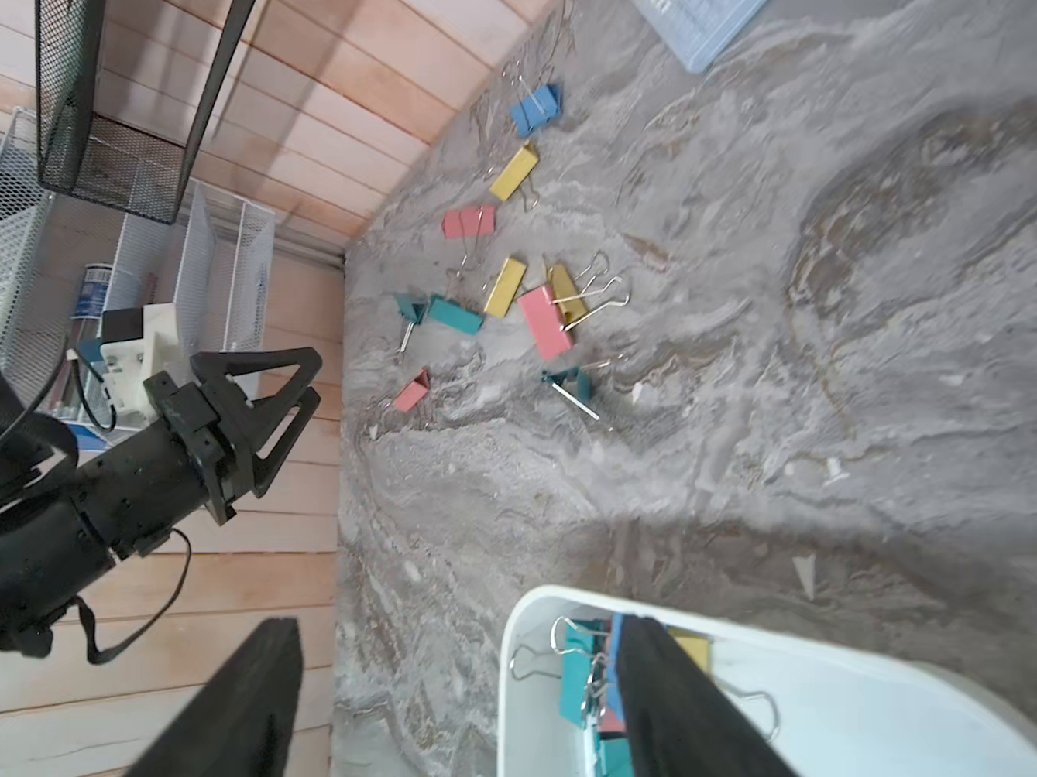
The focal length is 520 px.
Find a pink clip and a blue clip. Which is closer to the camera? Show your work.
Pink clip: at (546, 320), depth: about 41.1 cm
Blue clip: at (535, 111), depth: about 48.7 cm
Comparison: 41.1 < 48.7
Closer: pink clip
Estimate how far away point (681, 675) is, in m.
0.081
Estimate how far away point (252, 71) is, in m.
0.623
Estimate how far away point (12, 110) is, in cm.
59.8
